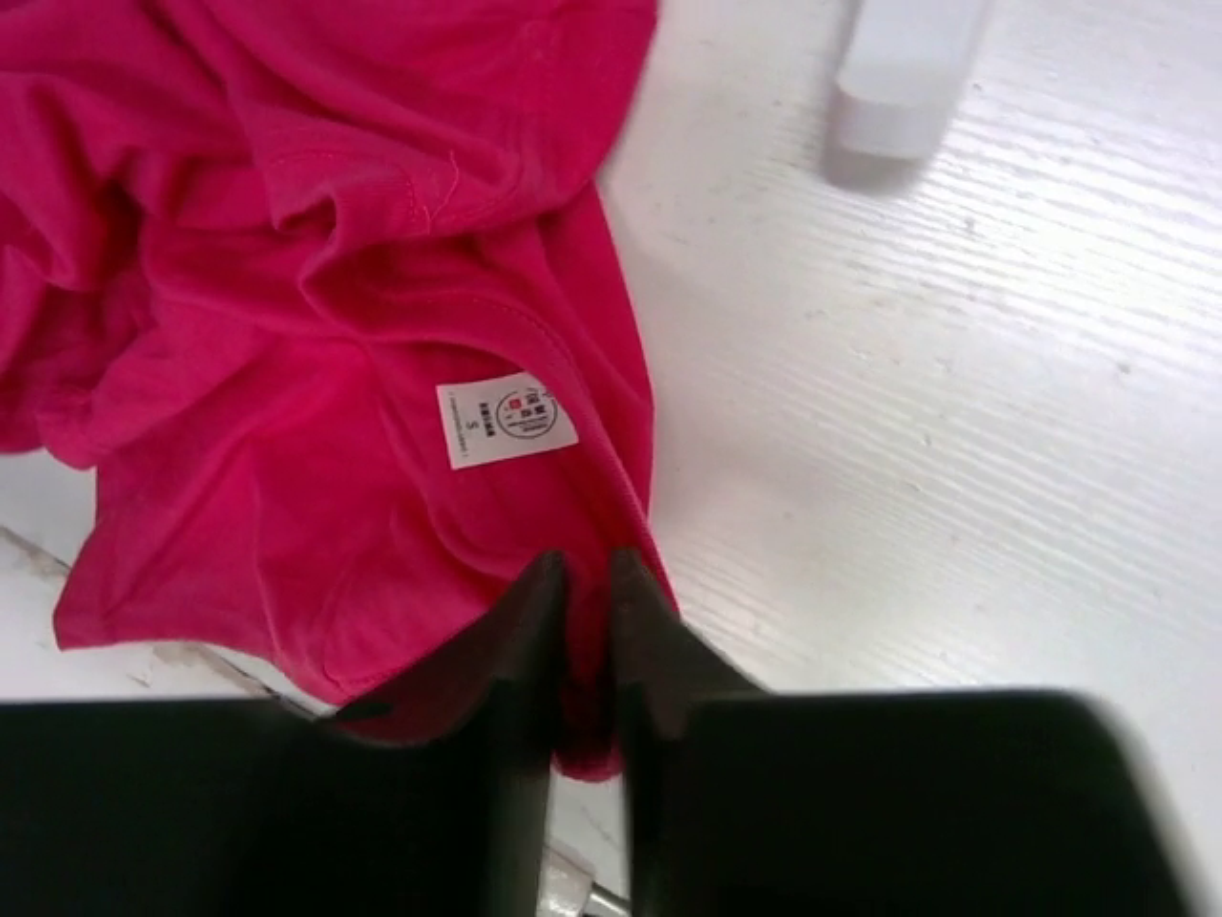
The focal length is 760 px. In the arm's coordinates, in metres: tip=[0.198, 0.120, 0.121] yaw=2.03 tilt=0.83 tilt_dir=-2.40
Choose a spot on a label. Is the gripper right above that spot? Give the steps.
Label: pixel (503, 419)
Where the gripper would land: (689, 497)
Error right in the picture ≈ -0.047 m
Error up in the picture ≈ 0.027 m
Picture right, in the arm's axes = (cos(yaw), sin(yaw)) = (cos(2.03), sin(2.03)) = (-0.443, 0.896)
Picture up, in the arm's axes = (-sin(yaw), cos(yaw)) = (-0.896, -0.443)
Move = error right × picture right + error up × picture up = -0.047 × (-0.443, 0.896) + 0.027 × (-0.896, -0.443) = (-0.003, -0.054) m
Target = tip + move = (0.198, 0.120) + (-0.003, -0.054) = (0.195, 0.066) m
Length of the move = √((-0.003)² + (-0.054)²) = 0.054 m
Lined up (within 0.02 m)? 0.054 ≥ 0.02, so no
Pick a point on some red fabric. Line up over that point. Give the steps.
Red fabric: pixel (291, 218)
Where the gripper would land: (689, 497)
Error right in the picture ≈ -0.118 m
Error up in the picture ≈ 0.090 m
Picture right, in the arm's axes = (cos(yaw), sin(yaw)) = (cos(2.03), sin(2.03)) = (-0.443, 0.896)
Picture up, in the arm's axes = (-sin(yaw), cos(yaw)) = (-0.896, -0.443)
Move = error right × picture right + error up × picture up = -0.118 × (-0.443, 0.896) + 0.090 × (-0.896, -0.443) = (-0.028, -0.146) m
Target = tip + move = (0.198, 0.120) + (-0.028, -0.146) = (0.170, -0.026) m
Length of the move = √((-0.028)² + (-0.146)²) = 0.149 m
Lined up before the move (within 0.02 m)? 0.149 ≥ 0.02, so no
